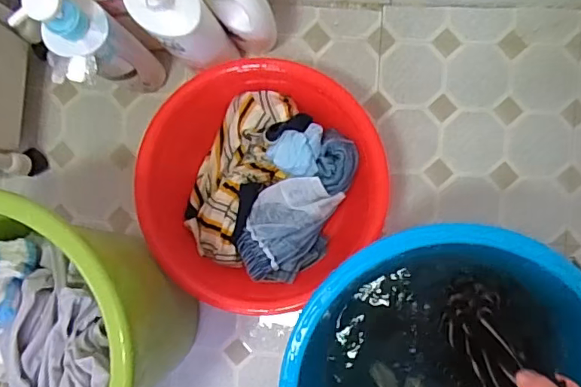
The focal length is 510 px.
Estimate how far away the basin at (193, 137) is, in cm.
74.1
